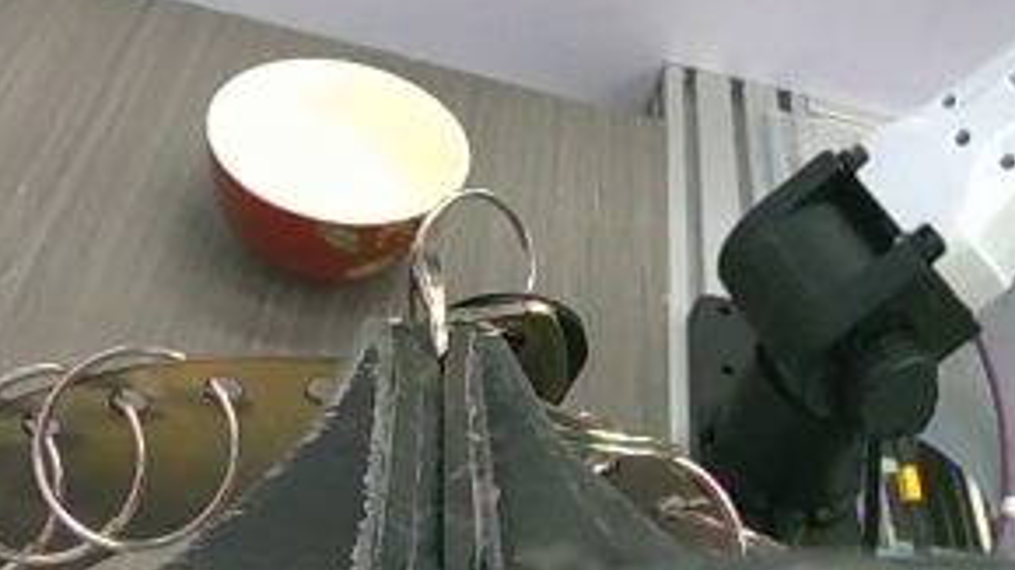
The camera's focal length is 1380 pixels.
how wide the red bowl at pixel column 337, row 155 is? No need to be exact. 114 mm
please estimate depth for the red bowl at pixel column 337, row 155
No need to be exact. 642 mm
